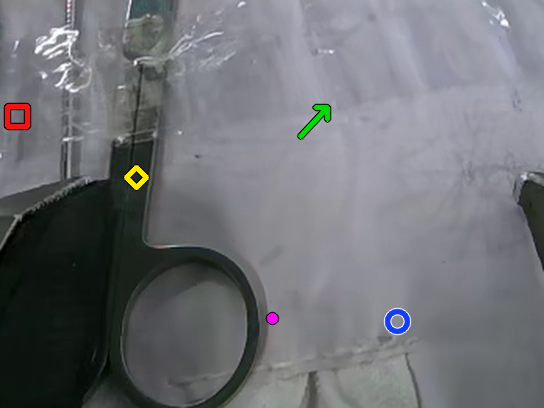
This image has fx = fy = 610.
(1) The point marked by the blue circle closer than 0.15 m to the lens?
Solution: Yep.
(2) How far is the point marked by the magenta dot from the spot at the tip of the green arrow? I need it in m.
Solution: Approximately 0.041 m.
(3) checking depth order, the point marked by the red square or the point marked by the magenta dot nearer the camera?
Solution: The point marked by the magenta dot.
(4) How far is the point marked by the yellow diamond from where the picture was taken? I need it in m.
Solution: Approximately 0.109 m.
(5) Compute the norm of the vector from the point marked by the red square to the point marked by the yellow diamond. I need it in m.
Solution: Approximately 0.030 m.
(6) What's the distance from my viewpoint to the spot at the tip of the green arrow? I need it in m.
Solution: Approximately 0.115 m.
